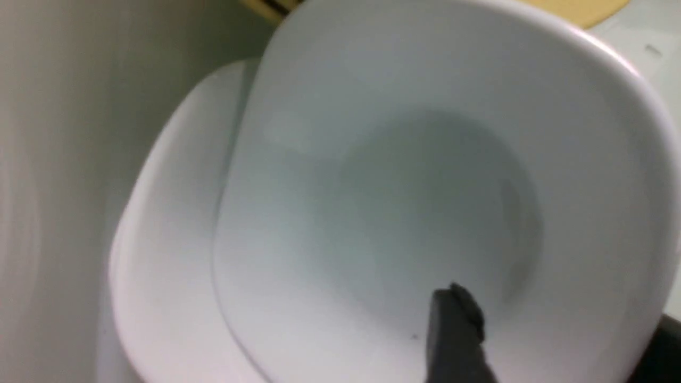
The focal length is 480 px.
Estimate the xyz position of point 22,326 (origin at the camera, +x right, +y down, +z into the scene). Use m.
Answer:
(-0.132, 0.051, 0.195)

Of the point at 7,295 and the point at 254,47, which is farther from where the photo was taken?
the point at 254,47

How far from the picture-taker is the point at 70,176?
212mm

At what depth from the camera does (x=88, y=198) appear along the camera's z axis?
0.212 m

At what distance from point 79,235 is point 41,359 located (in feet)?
0.169

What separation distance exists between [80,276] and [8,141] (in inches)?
2.55

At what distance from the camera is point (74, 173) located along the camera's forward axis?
0.697 feet

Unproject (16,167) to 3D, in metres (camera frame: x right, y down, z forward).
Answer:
(-0.141, -0.014, 0.203)

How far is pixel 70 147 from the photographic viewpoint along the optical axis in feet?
0.702

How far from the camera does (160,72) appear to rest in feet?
0.767

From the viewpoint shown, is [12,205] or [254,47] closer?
[12,205]

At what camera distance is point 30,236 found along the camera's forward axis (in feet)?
0.662

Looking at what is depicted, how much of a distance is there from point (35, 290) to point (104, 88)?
94 millimetres

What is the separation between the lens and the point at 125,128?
0.223 meters

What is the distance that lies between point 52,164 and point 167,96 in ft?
0.191

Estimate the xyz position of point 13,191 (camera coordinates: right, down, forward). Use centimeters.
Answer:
(-14.0, -0.4, 20.1)

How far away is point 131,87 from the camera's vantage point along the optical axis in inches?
8.95

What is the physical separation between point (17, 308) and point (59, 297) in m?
0.015

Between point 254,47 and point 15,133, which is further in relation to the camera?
point 254,47

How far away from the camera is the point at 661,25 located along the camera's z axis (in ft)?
1.143

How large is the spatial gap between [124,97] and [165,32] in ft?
0.132
